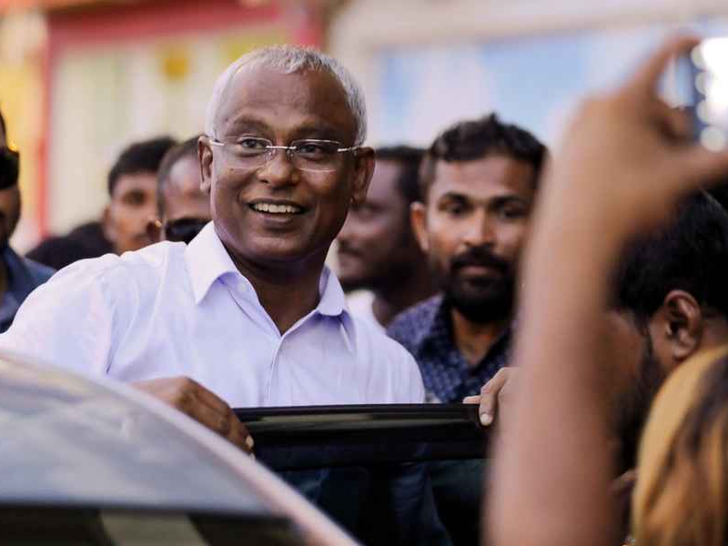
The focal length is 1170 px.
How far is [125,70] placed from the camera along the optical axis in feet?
41.6

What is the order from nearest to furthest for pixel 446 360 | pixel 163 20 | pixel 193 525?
pixel 193 525 → pixel 446 360 → pixel 163 20

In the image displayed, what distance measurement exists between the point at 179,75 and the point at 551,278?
11022mm

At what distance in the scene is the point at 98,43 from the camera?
12809 mm

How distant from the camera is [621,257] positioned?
267cm

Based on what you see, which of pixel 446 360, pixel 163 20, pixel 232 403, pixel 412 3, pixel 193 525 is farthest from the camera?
pixel 163 20

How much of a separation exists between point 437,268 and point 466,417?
2237 mm

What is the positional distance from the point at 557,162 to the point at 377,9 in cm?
900

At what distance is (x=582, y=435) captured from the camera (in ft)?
4.69

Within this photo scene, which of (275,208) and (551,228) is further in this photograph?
(275,208)

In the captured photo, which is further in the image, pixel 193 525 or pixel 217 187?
pixel 217 187

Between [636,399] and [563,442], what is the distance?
3.39 feet

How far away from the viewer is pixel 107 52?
12785 millimetres

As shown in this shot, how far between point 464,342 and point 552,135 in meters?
5.26

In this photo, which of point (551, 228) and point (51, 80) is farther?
point (51, 80)

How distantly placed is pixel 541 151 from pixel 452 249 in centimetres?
53

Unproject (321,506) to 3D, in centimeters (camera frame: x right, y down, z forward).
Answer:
(-8, 42, 209)

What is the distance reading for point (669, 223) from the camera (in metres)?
2.73

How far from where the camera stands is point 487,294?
421 cm

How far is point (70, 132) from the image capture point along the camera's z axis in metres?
13.2

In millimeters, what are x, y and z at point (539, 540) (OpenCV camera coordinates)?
(212, 323, 1410)

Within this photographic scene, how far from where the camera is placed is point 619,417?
7.78ft

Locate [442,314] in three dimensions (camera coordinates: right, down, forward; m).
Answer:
(0.29, 0.16, 4.37)
